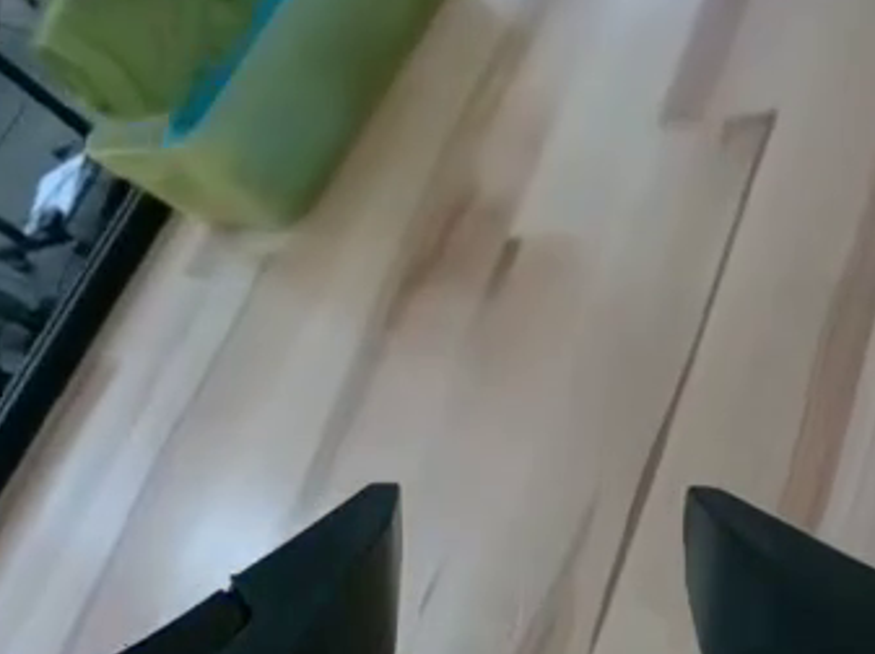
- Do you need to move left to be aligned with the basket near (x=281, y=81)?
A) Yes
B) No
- A
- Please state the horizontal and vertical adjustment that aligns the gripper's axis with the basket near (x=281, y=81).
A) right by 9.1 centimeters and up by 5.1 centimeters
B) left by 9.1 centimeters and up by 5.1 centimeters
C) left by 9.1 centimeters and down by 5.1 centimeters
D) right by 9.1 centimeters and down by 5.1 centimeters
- B
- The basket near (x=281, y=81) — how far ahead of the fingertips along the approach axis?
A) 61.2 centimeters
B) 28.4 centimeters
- B
